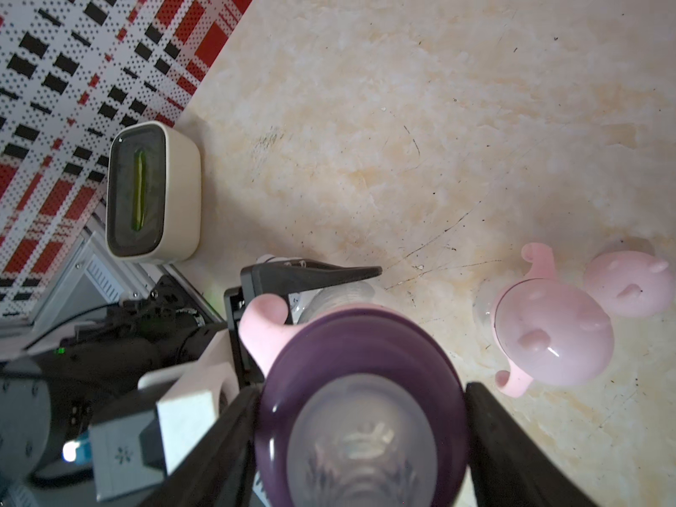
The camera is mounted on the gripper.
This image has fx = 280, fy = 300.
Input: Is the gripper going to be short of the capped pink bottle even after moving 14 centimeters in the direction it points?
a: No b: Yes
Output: a
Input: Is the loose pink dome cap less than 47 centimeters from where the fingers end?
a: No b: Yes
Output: b
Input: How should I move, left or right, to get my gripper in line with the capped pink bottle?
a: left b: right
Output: b
